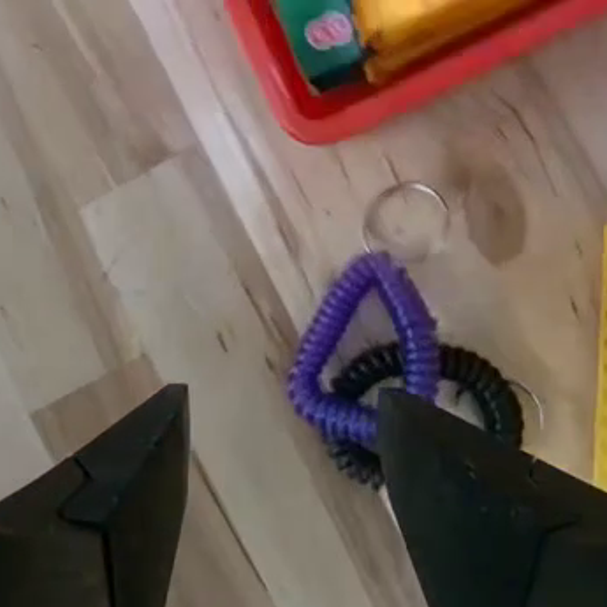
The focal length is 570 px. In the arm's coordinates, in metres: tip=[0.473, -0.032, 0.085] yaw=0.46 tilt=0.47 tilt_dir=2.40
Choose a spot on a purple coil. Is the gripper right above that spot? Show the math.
Purple coil: pixel (345, 419)
Going straight down, the gripper lands at: (309, 405)
Offset right in the image ≈ 0.009 m
Offset up in the image ≈ -0.004 m
Image right, in the arm's axes = (cos(yaw), sin(yaw)) = (cos(0.46), sin(0.46)) = (0.896, 0.444)
Image up, in the arm's axes = (-sin(yaw), cos(yaw)) = (-0.444, 0.896)
Move = offset right × image right + offset up × image up = 0.009 × (0.896, 0.444) + (-0.004) × (-0.444, 0.896) = (0.010, 0.000) m
Goal = tip + move = (0.473, -0.032) + (0.010, 0.000) = (0.483, -0.032) m
Length of the move = √(0.010² + 0.000²) = 0.010 m
Lined up (within 0.02 m)? 0.010 < 0.02, so yes
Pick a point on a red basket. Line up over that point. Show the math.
Red basket: pixel (326, 117)
Going straight down, the gripper lands at: (309, 405)
Offset right in the image ≈ 0.006 m
Offset up in the image ≈ 0.058 m
Image right, in the arm's axes = (cos(yaw), sin(yaw)) = (cos(0.46), sin(0.46)) = (0.896, 0.444)
Image up, in the arm's axes = (-sin(yaw), cos(yaw)) = (-0.444, 0.896)
Move = offset right × image right + offset up × image up = 0.006 × (0.896, 0.444) + 0.058 × (-0.444, 0.896) = (-0.020, 0.055) m
Goal = tip + move = (0.473, -0.032) + (-0.020, 0.055) = (0.453, 0.023) m
Length of the move = √((-0.020)² + 0.055²) = 0.059 m
Already lined up (within 0.02 m)? 0.059 ≥ 0.02, so no
